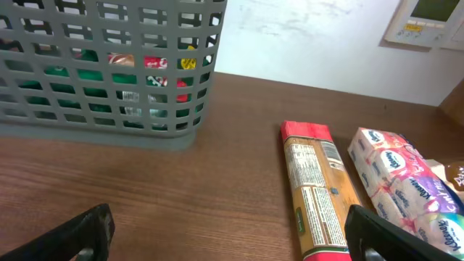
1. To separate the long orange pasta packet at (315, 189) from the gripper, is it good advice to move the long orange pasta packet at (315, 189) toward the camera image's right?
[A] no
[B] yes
B
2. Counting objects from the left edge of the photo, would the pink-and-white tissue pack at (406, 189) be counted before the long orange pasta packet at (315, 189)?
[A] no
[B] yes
A
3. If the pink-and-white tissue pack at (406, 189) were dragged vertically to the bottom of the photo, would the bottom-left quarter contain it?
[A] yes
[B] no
B
